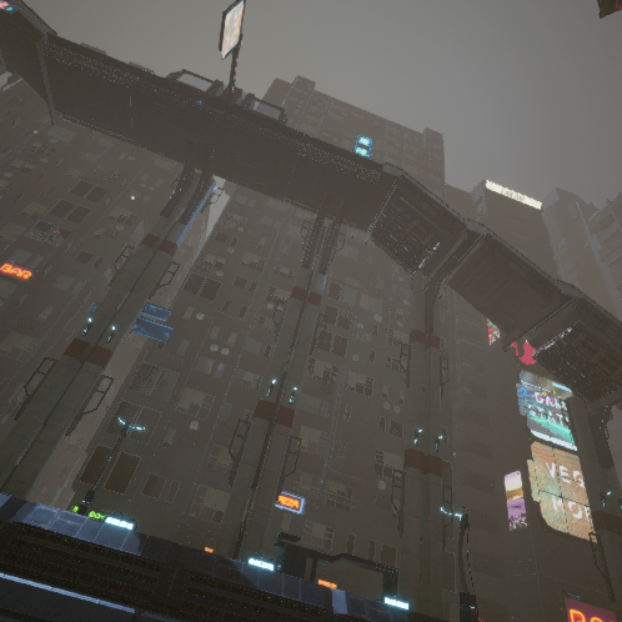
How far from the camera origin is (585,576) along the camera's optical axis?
2865cm

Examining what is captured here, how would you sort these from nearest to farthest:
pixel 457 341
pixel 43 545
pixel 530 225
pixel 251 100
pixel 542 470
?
pixel 43 545, pixel 251 100, pixel 542 470, pixel 457 341, pixel 530 225

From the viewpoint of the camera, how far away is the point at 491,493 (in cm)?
3408

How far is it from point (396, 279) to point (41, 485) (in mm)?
38872

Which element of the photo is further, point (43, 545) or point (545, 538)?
point (545, 538)

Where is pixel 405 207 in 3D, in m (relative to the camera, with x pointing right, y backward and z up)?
(6.64, -28.60, 7.31)

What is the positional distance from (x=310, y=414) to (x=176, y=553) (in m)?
16.7

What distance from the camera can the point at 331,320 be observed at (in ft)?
120

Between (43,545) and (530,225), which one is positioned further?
(530,225)

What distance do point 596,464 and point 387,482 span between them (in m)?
13.8

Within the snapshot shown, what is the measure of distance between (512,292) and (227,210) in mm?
25801

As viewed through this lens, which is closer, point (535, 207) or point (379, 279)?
point (379, 279)

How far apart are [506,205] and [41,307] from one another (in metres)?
57.6

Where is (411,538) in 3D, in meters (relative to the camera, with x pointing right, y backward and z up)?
(5.15, -20.65, -11.74)

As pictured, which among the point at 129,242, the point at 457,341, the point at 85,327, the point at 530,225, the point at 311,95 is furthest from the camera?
the point at 311,95

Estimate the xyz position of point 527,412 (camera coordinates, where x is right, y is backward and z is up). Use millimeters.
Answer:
(18920, -35496, -8903)

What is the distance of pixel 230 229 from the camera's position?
36864 millimetres

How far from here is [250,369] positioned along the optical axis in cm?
3113

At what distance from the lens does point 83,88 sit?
89.9 ft

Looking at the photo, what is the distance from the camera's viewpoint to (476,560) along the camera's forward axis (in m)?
30.5

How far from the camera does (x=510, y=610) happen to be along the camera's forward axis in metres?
28.9

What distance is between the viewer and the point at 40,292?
29687 millimetres

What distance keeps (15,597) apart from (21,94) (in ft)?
149
